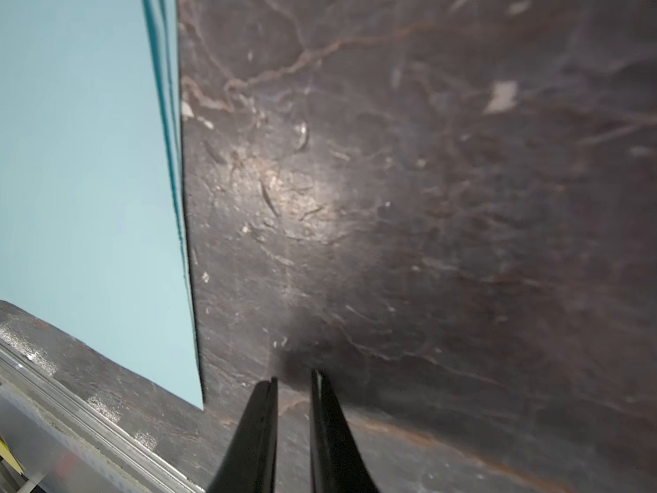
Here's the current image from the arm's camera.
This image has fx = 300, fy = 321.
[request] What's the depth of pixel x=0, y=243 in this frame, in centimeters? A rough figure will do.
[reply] around 13 centimeters
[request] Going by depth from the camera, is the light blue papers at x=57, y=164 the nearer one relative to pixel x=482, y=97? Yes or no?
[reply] no
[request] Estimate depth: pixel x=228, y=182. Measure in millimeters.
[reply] around 73 millimeters
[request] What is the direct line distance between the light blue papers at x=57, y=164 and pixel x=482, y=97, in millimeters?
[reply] around 122 millimeters
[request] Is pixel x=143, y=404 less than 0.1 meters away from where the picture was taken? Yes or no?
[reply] no
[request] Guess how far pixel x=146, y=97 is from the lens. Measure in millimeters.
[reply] around 67 millimeters
